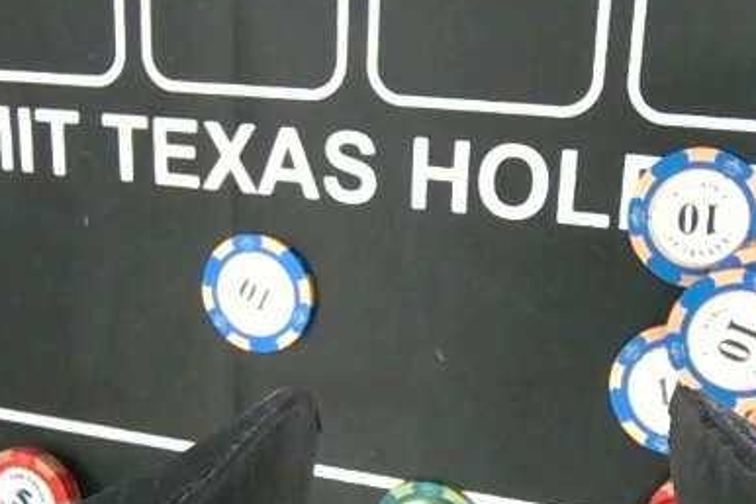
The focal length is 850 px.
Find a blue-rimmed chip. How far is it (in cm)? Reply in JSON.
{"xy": [257, 277], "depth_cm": 27.9}
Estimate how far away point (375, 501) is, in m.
0.29
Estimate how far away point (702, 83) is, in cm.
23.5
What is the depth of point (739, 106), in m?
0.23
